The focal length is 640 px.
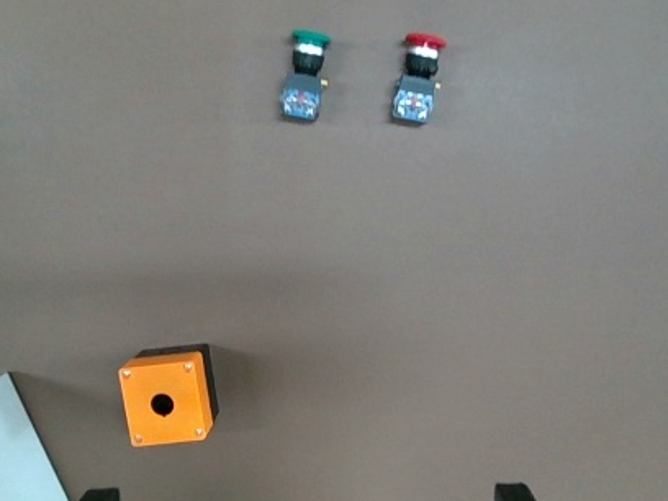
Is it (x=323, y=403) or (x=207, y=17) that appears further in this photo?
(x=323, y=403)

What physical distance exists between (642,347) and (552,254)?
5.39 inches

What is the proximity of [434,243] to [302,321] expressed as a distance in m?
0.15

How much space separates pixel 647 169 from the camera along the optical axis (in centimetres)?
60.9

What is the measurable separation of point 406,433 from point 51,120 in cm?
47.5

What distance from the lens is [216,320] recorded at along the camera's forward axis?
25.51 inches

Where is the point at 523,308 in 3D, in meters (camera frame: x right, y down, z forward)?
(0.191, 0.059, 0.634)

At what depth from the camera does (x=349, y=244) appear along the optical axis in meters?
0.63

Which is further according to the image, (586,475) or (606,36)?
(586,475)

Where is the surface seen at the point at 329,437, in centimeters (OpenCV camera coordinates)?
(-0.4, 19.7, 66.1)

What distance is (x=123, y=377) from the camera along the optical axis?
0.59 meters

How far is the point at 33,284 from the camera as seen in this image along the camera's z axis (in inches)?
25.57

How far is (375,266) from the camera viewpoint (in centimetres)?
63.4

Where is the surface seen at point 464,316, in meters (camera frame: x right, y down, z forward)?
(0.132, 0.067, 0.637)

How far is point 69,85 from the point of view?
621 mm

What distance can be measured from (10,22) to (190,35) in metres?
0.17

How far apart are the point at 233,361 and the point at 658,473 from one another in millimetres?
465

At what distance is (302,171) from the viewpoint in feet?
2.05

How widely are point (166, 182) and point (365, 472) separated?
0.36m

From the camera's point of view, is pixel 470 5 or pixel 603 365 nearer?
pixel 470 5

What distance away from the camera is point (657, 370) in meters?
0.64
